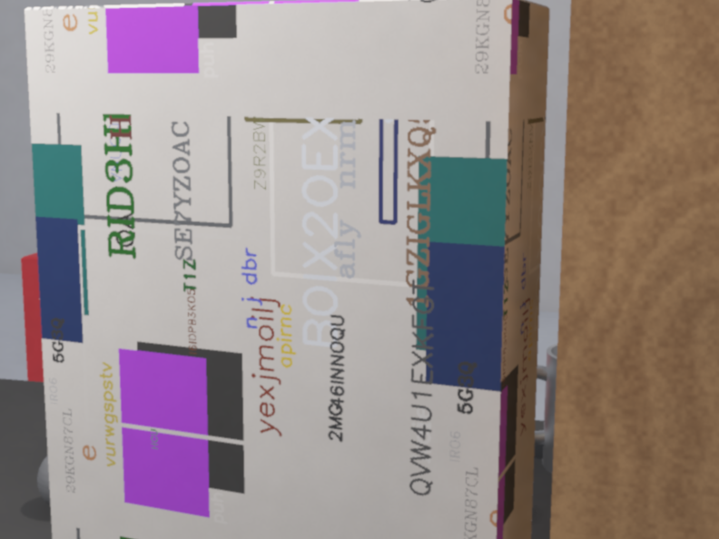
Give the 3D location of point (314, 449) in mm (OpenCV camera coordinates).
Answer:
(-15, 61, 356)

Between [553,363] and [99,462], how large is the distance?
0.406 m

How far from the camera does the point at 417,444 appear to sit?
1.119 feet

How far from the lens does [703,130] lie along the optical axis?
0.277 m

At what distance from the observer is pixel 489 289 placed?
1.060 feet

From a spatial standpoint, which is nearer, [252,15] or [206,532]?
[252,15]

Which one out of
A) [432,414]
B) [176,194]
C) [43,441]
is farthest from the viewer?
[43,441]

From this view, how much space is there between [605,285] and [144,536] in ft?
0.661

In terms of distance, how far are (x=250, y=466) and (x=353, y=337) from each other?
6.4 centimetres

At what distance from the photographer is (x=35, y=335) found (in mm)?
2156

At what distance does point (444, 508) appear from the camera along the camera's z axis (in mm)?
341

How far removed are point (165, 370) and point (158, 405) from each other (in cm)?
1.4

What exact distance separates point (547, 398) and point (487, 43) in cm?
46.3

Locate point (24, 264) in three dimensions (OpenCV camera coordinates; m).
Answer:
(-0.681, -0.010, 2.134)

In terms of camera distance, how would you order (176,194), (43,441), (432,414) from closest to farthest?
1. (432,414)
2. (176,194)
3. (43,441)

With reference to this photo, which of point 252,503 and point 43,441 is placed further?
point 43,441

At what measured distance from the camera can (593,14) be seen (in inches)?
10.99

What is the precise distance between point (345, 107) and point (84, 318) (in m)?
0.129

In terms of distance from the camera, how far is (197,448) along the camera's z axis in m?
0.374

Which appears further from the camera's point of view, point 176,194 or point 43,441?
point 43,441

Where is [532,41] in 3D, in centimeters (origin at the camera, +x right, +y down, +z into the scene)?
(5.5, -7.3, 33.4)

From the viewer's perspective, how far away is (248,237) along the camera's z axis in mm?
352

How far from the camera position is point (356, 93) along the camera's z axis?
12.95 inches
